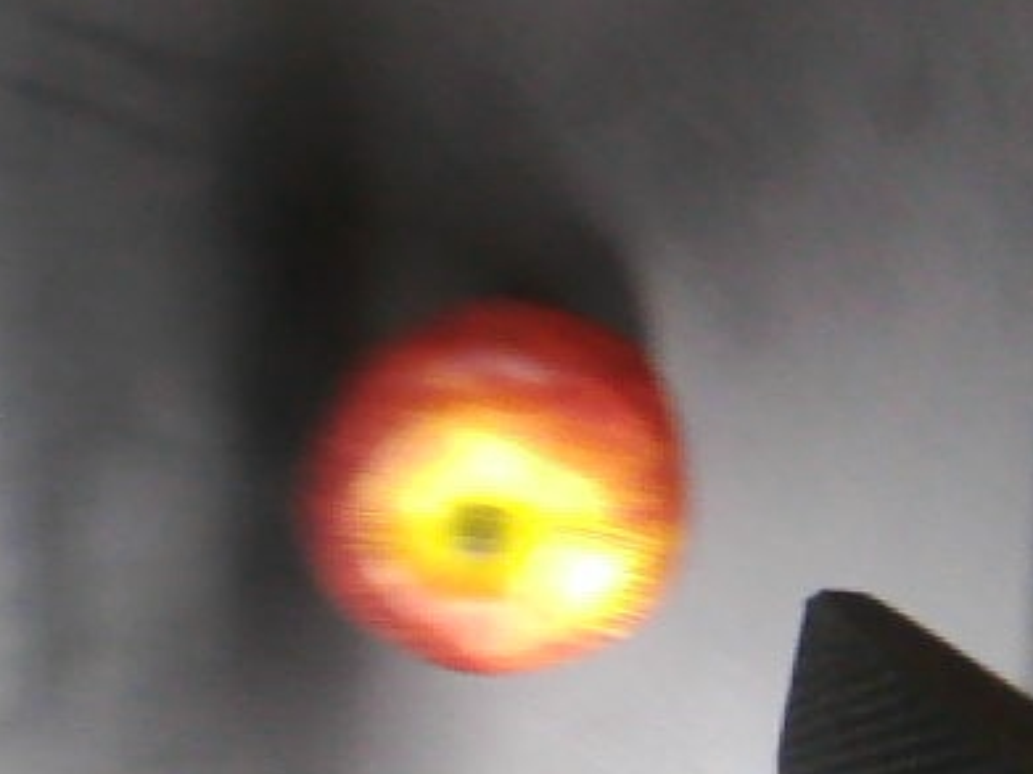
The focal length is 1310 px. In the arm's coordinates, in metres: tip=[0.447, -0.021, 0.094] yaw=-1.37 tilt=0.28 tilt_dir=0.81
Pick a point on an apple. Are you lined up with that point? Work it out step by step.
Apple: at (495, 474)
Where the gripper would land: (436, 432)
Gap right in the image ≈ 0.011 m
Gap up in the image ≈ -0.006 m
Image right, in the arm's axes = (cos(yaw), sin(yaw)) = (cos(-1.37), sin(-1.37)) = (0.199, -0.980)
Image up, in the arm's axes = (-sin(yaw), cos(yaw)) = (0.980, 0.199)
Move = gap right · image right + gap up · image up = 0.011 · (0.199, -0.980) + (-0.006) · (0.980, 0.199) = (-0.004, -0.012) m
Target = tip + move = (0.447, -0.021) + (-0.004, -0.012) = (0.443, -0.033) m
Length of the move = √((-0.004)² + (-0.012)²) = 0.013 m
Lined up (within 0.02 m)? 0.013 < 0.02, so yes
